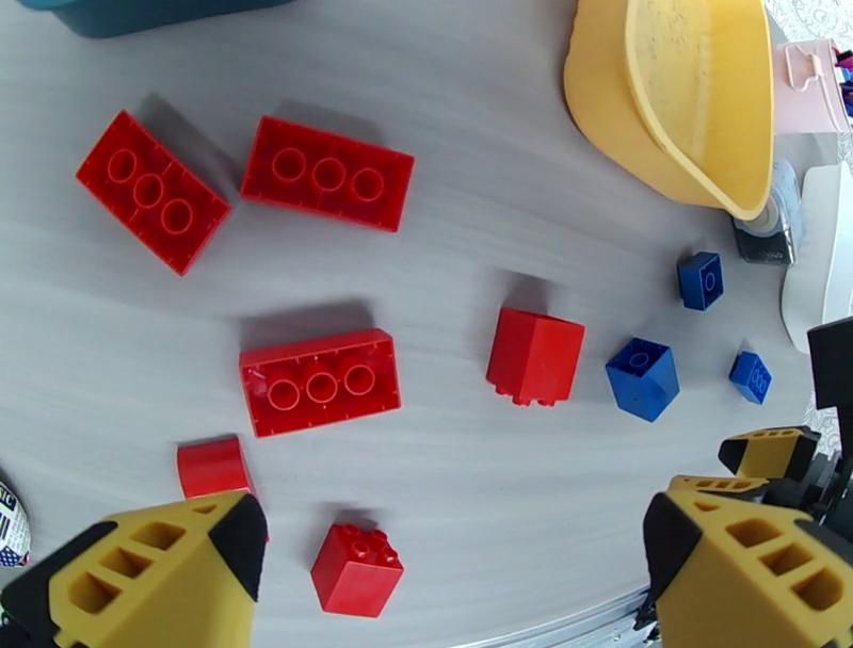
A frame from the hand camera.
If the right side of the image is trimmed away right up to the gripper, is the small blue brick at (641, 372) removed?
Yes
Swinging the camera right or left: which one points it more away from the yellow tub at (668, 79)?
Left
